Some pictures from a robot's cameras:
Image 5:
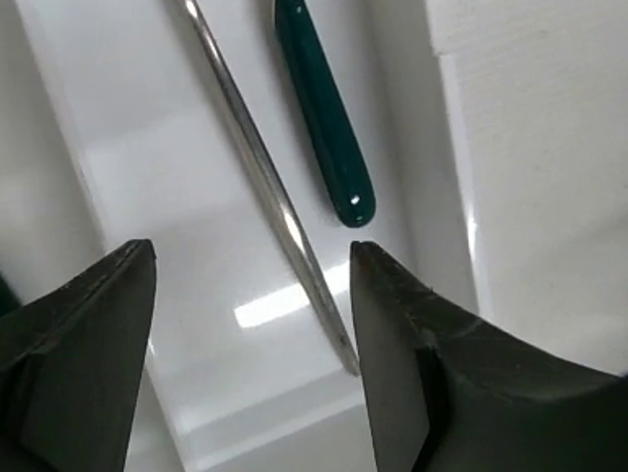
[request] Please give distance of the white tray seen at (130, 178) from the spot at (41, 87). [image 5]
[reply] 4 centimeters.
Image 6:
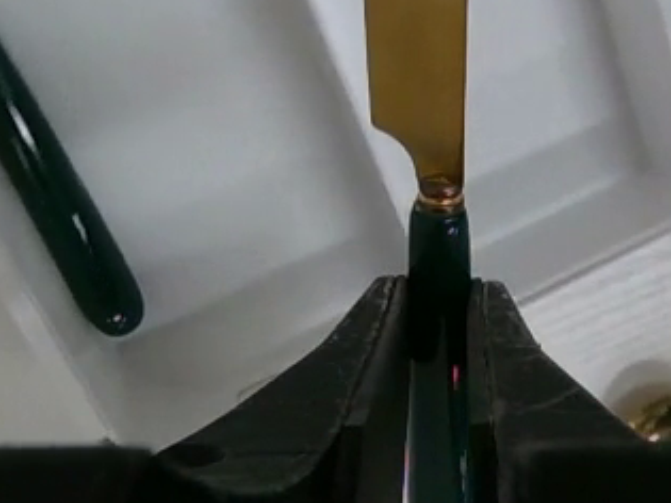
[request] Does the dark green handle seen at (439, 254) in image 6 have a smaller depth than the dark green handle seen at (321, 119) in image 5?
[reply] Yes.
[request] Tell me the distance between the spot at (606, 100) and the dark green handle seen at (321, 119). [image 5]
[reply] 12 centimeters.
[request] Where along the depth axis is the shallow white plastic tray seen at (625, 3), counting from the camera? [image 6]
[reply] 23 centimeters.
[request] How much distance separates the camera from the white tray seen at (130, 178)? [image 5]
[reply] 19 centimeters.
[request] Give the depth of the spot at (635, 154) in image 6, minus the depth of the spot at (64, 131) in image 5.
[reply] 7 centimeters.
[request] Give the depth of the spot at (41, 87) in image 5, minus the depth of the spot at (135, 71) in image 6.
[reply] -4 centimeters.
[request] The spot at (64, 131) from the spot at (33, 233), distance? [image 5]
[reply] 3 centimeters.
